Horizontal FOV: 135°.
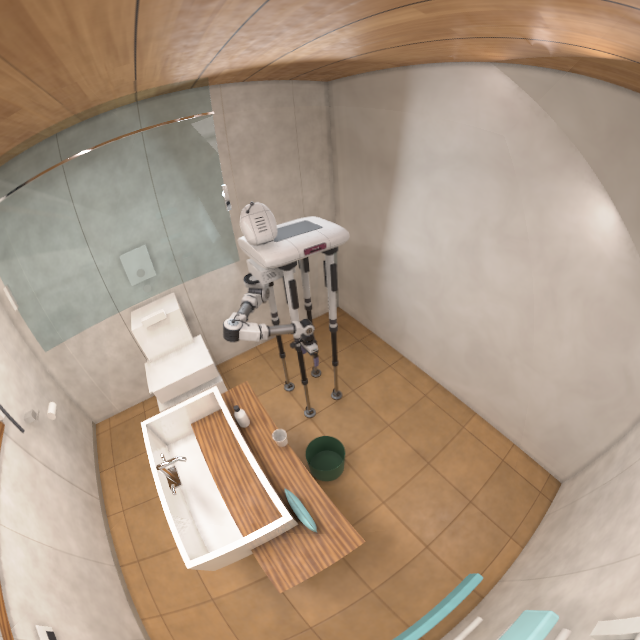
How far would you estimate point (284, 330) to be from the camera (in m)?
1.267

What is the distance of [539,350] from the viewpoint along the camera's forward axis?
4.287 feet

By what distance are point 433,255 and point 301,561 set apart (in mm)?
1942

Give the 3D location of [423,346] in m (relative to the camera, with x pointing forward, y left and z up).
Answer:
(2.270, -0.909, -0.233)

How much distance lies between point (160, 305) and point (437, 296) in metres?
2.105

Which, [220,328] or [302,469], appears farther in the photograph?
[220,328]

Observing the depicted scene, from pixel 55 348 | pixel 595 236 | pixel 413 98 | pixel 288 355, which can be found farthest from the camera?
pixel 288 355

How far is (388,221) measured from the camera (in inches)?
79.40

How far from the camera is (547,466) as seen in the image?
4.569 ft

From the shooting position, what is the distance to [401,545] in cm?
126.0

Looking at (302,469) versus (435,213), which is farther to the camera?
(435,213)

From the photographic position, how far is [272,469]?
1.083 meters

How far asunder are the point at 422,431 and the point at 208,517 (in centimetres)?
163.5

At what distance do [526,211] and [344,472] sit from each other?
2012 mm

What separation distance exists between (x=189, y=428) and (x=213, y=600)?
1226 mm

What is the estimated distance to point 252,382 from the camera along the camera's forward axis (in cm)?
243.3

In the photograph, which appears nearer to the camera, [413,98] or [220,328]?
[413,98]

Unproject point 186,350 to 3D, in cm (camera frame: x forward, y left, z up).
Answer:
(191.4, 102.5, -23.4)

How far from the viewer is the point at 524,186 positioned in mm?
1026

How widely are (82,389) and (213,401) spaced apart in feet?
5.656

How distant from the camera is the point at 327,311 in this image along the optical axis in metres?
3.187

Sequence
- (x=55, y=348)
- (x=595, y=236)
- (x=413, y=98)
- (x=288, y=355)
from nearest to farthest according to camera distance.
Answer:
(x=595, y=236), (x=413, y=98), (x=55, y=348), (x=288, y=355)

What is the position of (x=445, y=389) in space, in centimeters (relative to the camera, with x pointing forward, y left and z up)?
(220.2, -111.9, -62.0)
